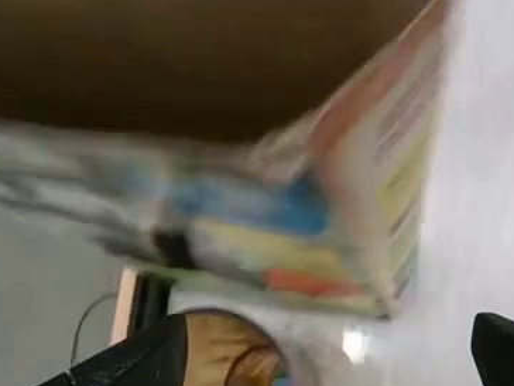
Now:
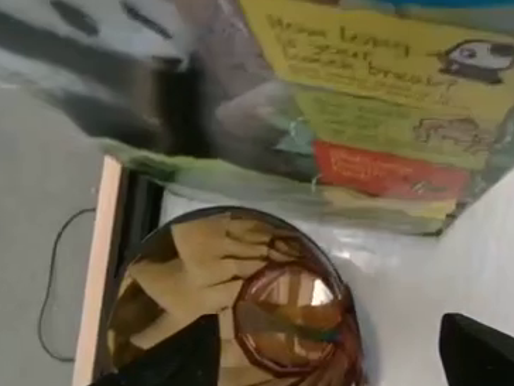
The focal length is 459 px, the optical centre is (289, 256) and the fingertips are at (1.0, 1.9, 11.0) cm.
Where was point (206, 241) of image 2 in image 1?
[195, 330]
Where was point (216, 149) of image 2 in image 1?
[200, 267]
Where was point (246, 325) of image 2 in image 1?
out of view
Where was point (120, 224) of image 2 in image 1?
[136, 311]
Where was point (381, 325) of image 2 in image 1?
out of view
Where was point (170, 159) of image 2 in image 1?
[172, 269]
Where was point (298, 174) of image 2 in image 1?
[257, 282]
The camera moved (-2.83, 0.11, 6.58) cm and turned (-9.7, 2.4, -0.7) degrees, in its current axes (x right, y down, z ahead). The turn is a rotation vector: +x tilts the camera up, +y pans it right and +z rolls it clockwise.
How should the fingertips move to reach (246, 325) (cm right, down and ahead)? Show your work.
Match in image 1: out of view, so can't triangulate
Depth by eye ≈ 13.2 cm
Right of the camera = (x − centre x) × depth / focal length = (246 − 289) × 13.2 / 459 = -1.2 cm
Down from the camera = (y − centre y) × depth / focal length = (325 − 256) × 13.2 / 459 = 2.0 cm
From the fingertips = (right, down, depth) − fingertips = (-1.2, 2.0, 13.2) − (1.0, 1.9, 11.0) = (-2.2, 0.1, 2.2) cm
Would closing now pinch that exact spot? no
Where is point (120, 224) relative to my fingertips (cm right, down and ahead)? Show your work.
Match in image 1: (136, 311)
Lens distortion: small
Corrected for the turn = (136, 311) rotated by (9.7, -2.4, 0.7) degrees = (115, 231)
Shift in y = 231 − 224 = 7 px, too small to triangulate
Depth by eye ≈ 27.2 cm
Right of the camera = (x − centre x) × depth / focal length = (120 − 289) × 27.2 / 459 = -10.0 cm
Down from the camera = (y − centre y) × depth / focal length = (224 − 256) × 27.2 / 459 = -1.9 cm
From the fingertips = (right, down, depth) − fingertips = (-10.0, -1.9, 27.2) − (1.0, 1.9, 11.0) = (-11.0, -3.8, 16.2) cm
Would closing now pinch that exact spot? no
